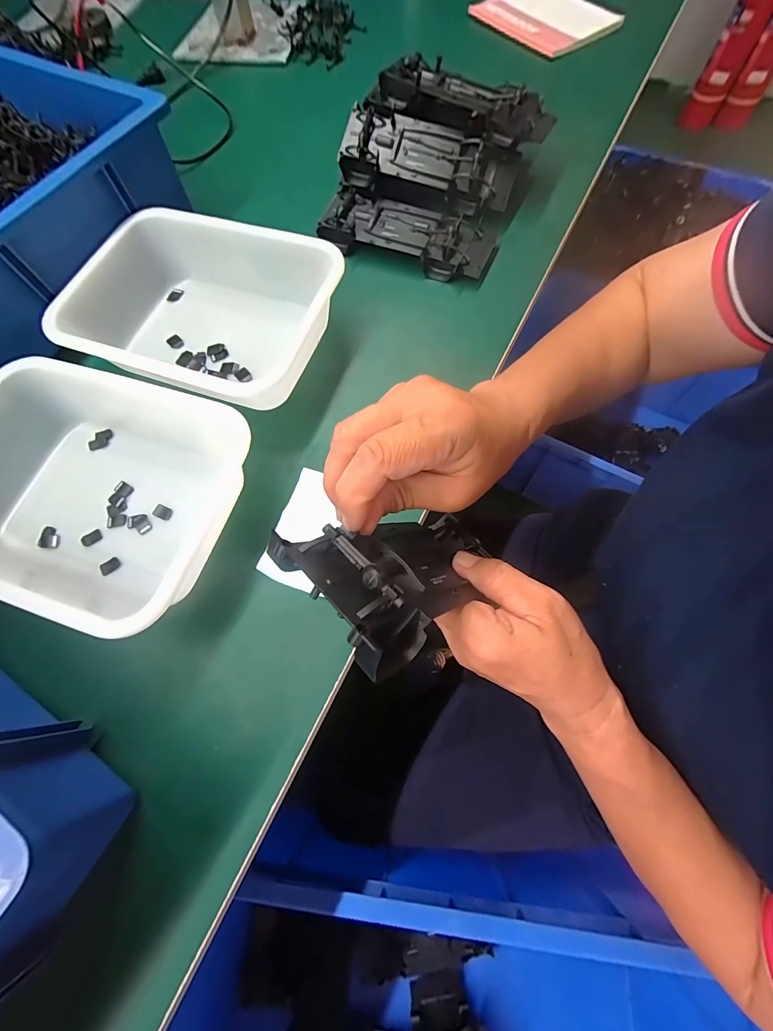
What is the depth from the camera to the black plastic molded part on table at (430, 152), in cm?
42.8
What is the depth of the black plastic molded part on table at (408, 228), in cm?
42.8
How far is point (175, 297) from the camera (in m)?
0.35
